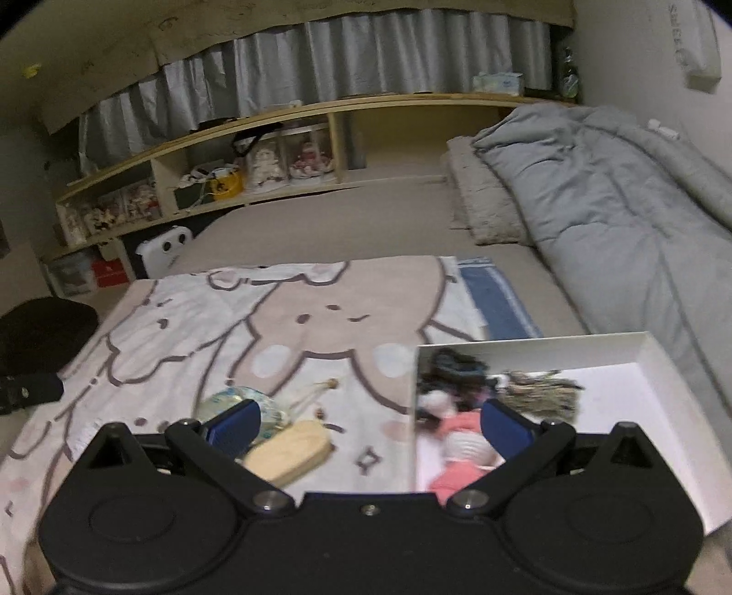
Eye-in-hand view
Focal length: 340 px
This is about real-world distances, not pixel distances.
direct distance pixel (521, 251)–pixel (242, 181) ... 101.8 cm.
direct distance pixel (178, 245)–pixel (154, 290) ... 54.4 cm.
direct distance pixel (120, 150)–pixel (406, 571) ... 191.7 cm.
estimated depth of pixel (178, 245) ... 107.6 cm.
lens-to-pixel (242, 181) distance ... 116.0 cm.
pixel (154, 290) or pixel (417, 193) farther away ... Pixel (417, 193).
pixel (120, 150) distance to camera ... 119.2 cm.
